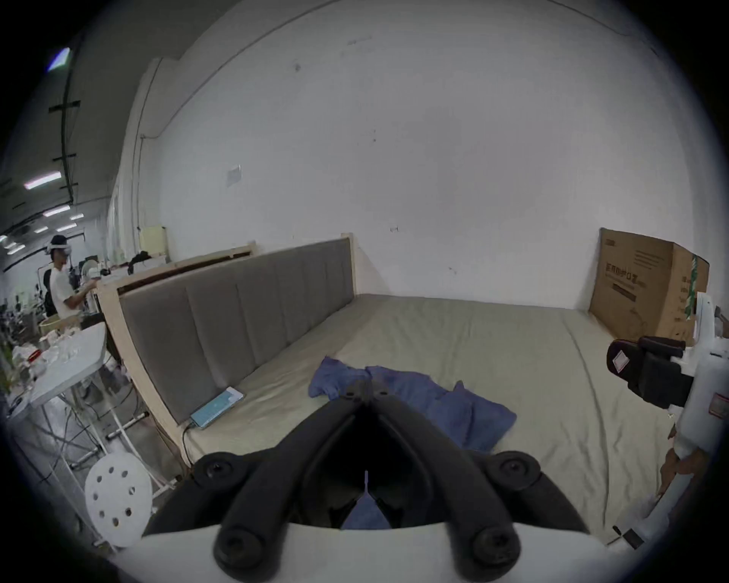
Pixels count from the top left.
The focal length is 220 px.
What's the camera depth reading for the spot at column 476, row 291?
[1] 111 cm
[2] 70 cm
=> 1
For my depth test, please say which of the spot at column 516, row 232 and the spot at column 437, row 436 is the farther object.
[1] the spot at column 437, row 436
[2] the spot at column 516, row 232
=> 2
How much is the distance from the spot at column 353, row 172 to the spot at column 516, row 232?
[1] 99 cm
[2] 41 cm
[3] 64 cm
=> 1
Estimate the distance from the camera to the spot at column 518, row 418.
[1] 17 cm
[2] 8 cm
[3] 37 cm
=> 3
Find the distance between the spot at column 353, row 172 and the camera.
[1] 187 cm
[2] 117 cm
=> 2
